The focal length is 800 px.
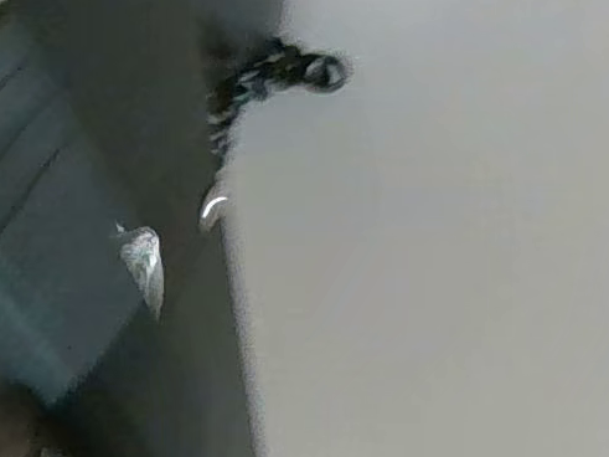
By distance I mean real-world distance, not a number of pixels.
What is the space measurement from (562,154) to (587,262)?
48 millimetres

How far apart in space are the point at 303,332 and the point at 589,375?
5.30 inches

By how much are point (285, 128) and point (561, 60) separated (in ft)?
0.415

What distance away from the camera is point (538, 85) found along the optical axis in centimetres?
33.5

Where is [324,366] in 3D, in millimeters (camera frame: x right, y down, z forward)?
(10, 67, 382)

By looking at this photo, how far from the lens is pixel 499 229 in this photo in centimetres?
34.8

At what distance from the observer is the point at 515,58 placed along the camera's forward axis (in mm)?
336

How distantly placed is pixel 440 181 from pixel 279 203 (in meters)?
0.077

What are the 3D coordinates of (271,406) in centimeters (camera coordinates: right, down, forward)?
(-1.6, 8.8, 39.4)

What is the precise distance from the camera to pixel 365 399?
0.376 meters

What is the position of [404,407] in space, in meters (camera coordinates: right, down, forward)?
(0.048, 0.085, 0.369)

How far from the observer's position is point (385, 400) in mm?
372

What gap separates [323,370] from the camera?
1.254 feet

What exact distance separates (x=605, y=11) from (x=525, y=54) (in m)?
0.036

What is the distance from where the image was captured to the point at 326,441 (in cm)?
38.3

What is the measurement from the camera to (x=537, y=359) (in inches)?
13.63

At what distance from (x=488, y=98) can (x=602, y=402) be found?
14.2 centimetres

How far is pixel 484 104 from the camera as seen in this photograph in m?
0.343
